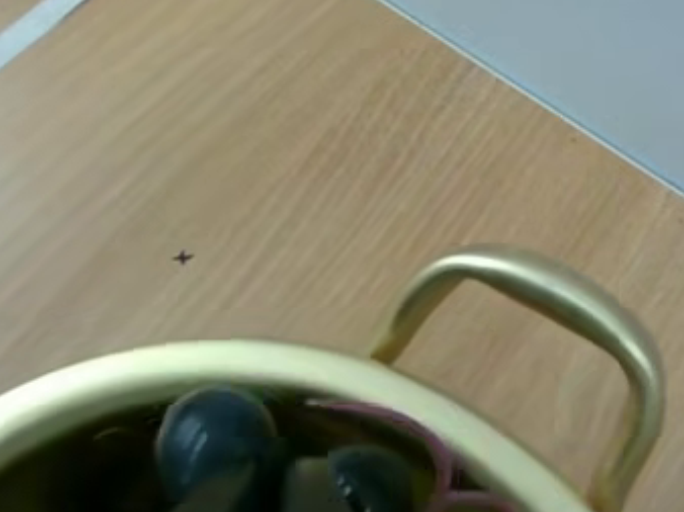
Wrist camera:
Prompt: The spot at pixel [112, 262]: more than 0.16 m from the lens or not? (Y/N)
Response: Y.

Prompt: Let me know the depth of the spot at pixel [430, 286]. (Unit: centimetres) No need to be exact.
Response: 15 cm.

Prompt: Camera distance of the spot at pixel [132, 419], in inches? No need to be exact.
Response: 6 in.

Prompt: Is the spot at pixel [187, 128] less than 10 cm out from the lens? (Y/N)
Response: N.

